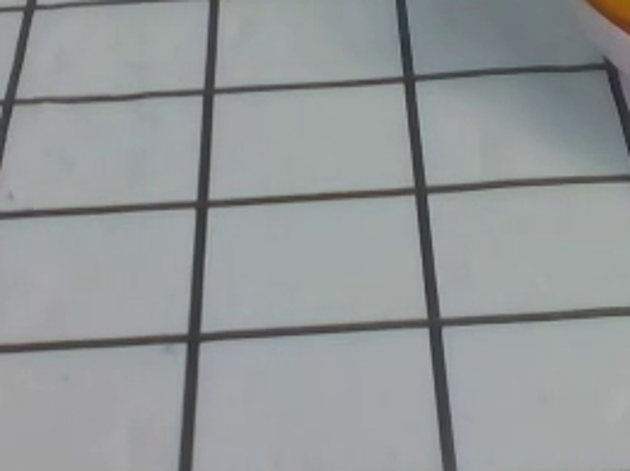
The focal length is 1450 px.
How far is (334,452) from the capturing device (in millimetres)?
272

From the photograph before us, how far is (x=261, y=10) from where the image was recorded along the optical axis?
0.38 m

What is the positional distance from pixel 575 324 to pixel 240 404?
0.07 m

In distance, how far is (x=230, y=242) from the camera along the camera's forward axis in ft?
1.03

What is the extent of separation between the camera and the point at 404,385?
28.2 centimetres

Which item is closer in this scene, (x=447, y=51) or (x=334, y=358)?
(x=334, y=358)

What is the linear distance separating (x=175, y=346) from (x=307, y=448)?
0.04 m

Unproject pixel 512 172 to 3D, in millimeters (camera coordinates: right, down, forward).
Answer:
(44, -14, 323)

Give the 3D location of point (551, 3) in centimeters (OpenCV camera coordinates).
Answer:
(6.0, -5.9, 36.6)

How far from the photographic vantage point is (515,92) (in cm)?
34.2

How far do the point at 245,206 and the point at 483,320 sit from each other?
0.06 meters

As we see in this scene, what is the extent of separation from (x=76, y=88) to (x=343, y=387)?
0.389 feet

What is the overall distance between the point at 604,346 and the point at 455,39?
104mm

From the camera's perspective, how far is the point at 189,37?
36.9cm

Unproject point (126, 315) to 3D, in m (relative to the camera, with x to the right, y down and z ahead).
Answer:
(-0.039, 0.016, 0.302)

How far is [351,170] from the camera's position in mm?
328

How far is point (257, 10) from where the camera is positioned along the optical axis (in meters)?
0.38

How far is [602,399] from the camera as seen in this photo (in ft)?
0.91

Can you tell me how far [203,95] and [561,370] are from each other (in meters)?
0.12
